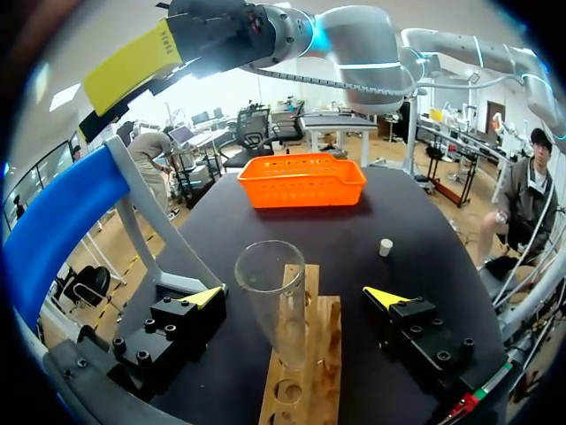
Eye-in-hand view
**Is point [236, 90] at a shallower depth than point [386, 226]?**
Nope.

**From point [183, 181], how far is point [222, 93], in m? Roughly is fine.**
3.7

**Which is the more faraway one, point [287, 208] or point [294, 100]?**
point [294, 100]

**Figure out whether point [222, 93] or point [183, 181] is nearer the camera.**
point [183, 181]

**What's the distance between point [287, 208] and point [294, 100], in m? Roughly is fine.**
3.9

**What's the camera's distance to point [383, 170], in m? Roughly is fine.**
0.6

**What's the distance between point [386, 226] and point [383, 170], in m? Roughly is fine.**
0.3

